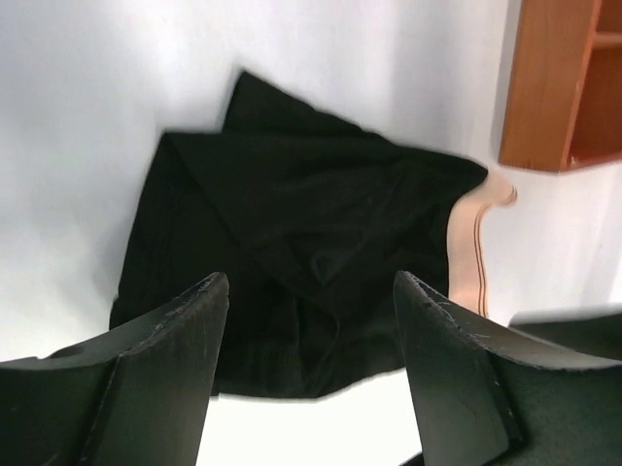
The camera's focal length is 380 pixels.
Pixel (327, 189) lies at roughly 20.5 centimetres from the camera.
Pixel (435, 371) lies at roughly 9.9 centimetres from the camera.
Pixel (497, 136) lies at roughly 29.1 centimetres from the camera.
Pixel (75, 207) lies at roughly 16.1 centimetres from the camera.
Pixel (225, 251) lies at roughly 19.8 centimetres from the camera.
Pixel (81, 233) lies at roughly 16.5 centimetres from the camera.
